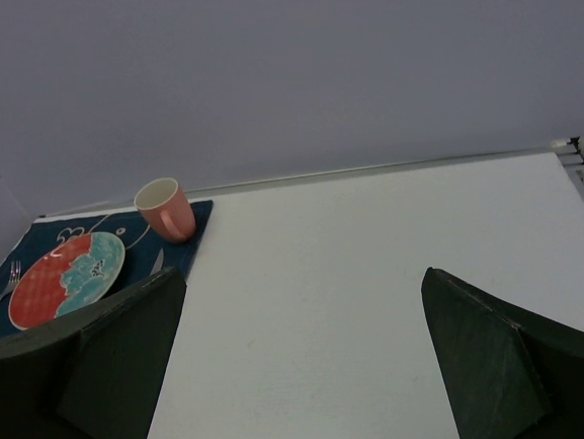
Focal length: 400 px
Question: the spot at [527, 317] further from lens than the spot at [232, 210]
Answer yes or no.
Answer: no

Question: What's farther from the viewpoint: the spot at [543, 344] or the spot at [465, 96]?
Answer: The spot at [465, 96] is farther.

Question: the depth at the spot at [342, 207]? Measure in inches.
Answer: Roughly 27.5 inches from the viewpoint.

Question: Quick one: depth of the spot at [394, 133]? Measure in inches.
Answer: Its depth is about 28.0 inches.

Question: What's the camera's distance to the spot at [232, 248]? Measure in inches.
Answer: I'd say 27.4 inches.

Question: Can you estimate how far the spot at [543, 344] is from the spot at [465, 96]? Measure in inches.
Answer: Roughly 25.9 inches.

